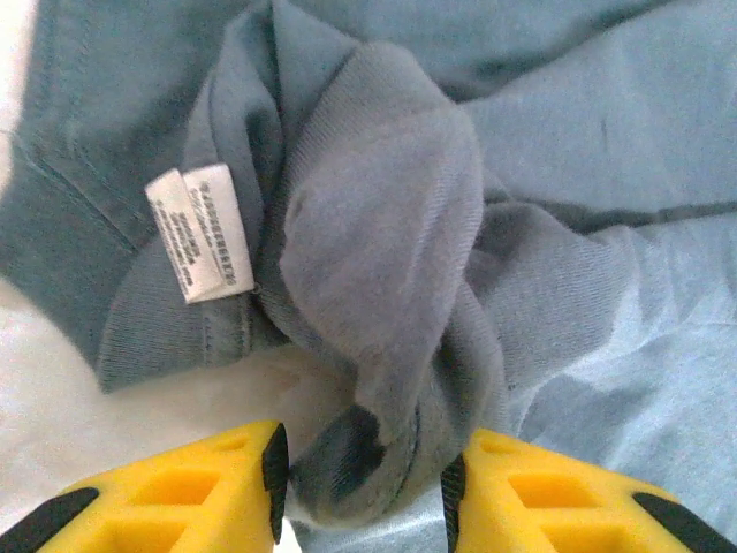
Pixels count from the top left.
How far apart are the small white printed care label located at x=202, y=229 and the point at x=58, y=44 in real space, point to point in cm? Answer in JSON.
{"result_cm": 6.4}
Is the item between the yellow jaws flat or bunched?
Bunched
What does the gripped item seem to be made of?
Soft knitted fabric
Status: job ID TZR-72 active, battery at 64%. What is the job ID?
TZR-72
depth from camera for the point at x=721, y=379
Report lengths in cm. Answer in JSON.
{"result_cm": 19.2}
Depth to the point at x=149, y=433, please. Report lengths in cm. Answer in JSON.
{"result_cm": 11.2}
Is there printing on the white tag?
Yes, the white tag has dark printing on it.
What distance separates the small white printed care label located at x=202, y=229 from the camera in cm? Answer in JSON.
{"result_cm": 9.4}
